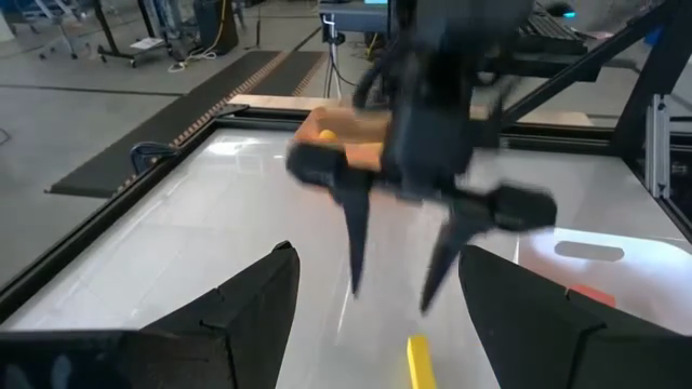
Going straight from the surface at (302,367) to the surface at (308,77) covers 3156 millimeters.
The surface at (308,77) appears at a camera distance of 3183 millimeters.
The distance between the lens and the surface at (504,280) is 80 millimeters.
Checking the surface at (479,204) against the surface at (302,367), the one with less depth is the surface at (479,204).
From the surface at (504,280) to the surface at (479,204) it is 159 millimeters.
